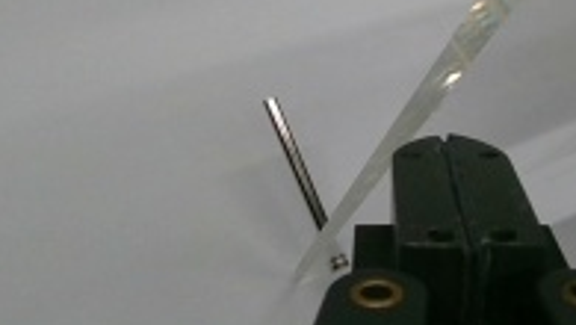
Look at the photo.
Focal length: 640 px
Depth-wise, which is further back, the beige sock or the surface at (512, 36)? The camera can't see the beige sock from here.
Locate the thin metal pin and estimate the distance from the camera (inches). (293, 161), 11 in
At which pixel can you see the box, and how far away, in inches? I can't spot any box.
